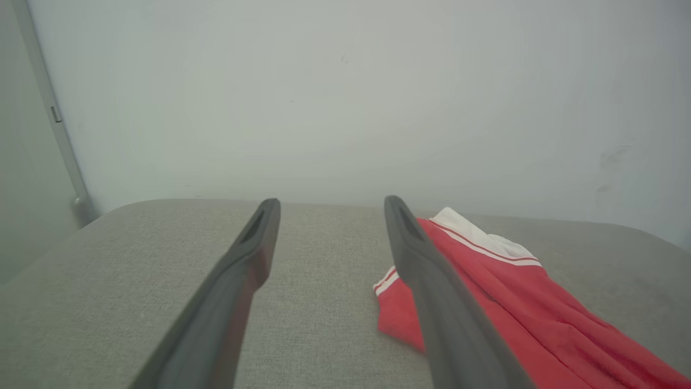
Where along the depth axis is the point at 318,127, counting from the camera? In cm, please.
The depth is 60.7 centimetres.
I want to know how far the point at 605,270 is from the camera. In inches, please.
Depth: 14.7 inches.
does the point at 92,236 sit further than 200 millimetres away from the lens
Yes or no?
yes
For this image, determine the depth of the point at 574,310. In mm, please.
Roughly 269 millimetres from the viewpoint.
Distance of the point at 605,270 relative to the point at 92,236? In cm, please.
Just about 74.8 centimetres.
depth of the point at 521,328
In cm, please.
The point at 521,328 sits about 24.9 centimetres away.
